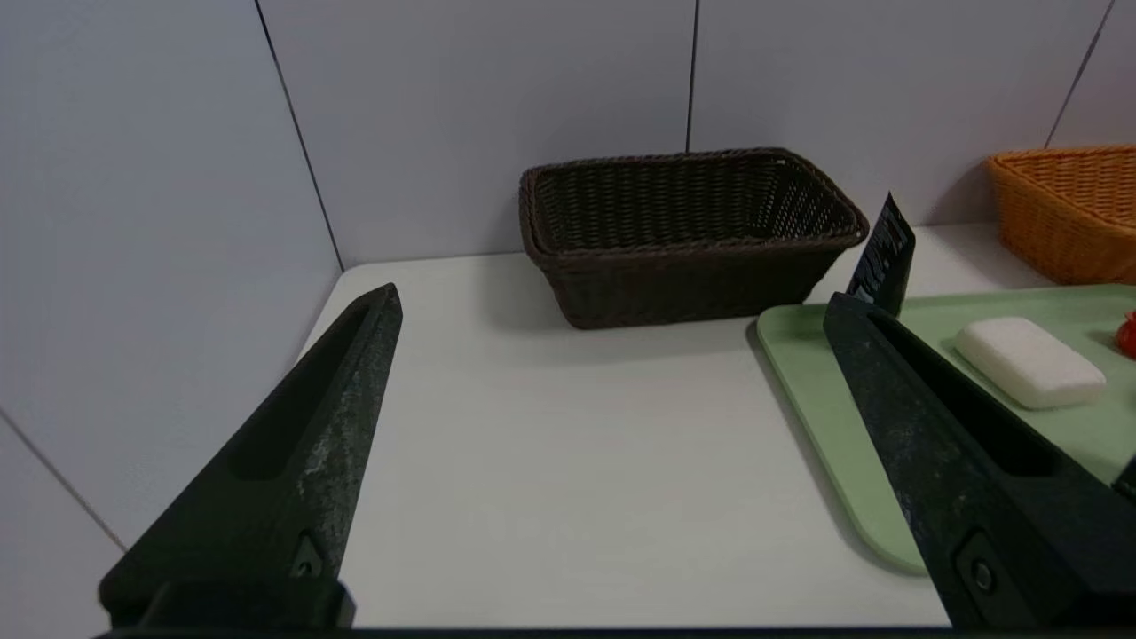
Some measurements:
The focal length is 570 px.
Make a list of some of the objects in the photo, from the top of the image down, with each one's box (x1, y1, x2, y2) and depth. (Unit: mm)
orange wicker basket: [987, 146, 1136, 284]; 527 mm
dark brown wicker basket: [520, 148, 868, 328]; 639 mm
black packet: [847, 193, 916, 317]; 433 mm
green tray: [757, 285, 1136, 573]; 407 mm
red object: [1116, 312, 1136, 358]; 469 mm
white rectangular block: [956, 317, 1106, 409]; 427 mm

